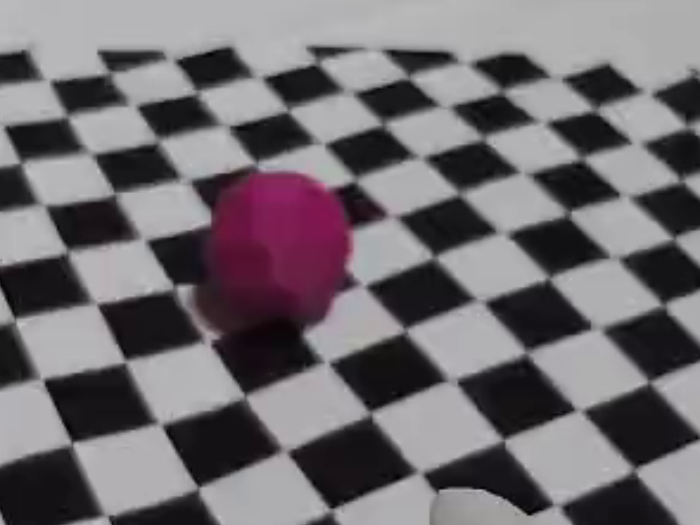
1. More than 1 centimeter wide: is that true of the pink ball? True or false?
True
